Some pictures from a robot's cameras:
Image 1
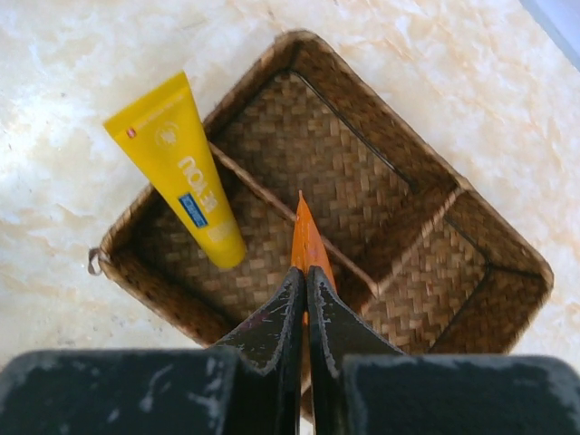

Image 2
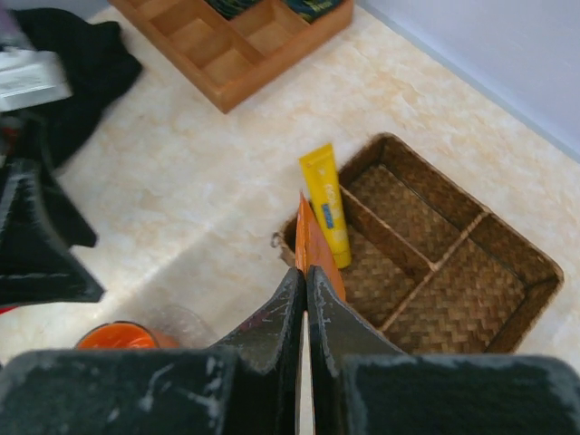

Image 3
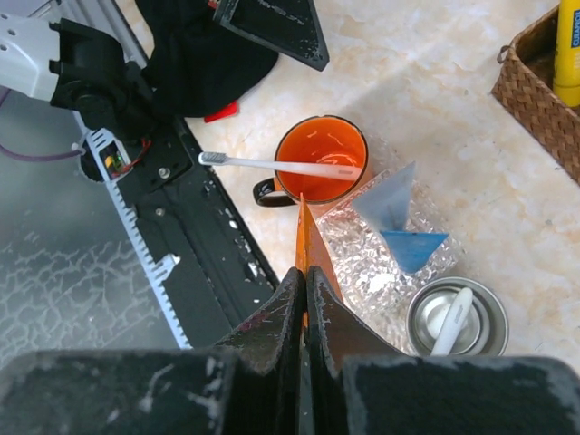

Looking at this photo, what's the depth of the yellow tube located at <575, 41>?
33.7 cm
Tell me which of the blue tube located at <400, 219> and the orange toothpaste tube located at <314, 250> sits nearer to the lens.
The orange toothpaste tube
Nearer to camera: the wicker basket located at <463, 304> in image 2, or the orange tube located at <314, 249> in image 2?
The orange tube
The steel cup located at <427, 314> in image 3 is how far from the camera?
32.7 cm
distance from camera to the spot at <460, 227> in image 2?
49.1 cm
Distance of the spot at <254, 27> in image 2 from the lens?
60.3 cm
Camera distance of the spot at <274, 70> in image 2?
57.5 cm
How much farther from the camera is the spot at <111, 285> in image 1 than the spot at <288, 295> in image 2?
19.3 cm
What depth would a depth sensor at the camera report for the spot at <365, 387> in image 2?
3.2 cm
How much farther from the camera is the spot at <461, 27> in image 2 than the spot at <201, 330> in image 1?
29.8 cm
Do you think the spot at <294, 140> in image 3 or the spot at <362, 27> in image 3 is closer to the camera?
The spot at <294, 140> in image 3
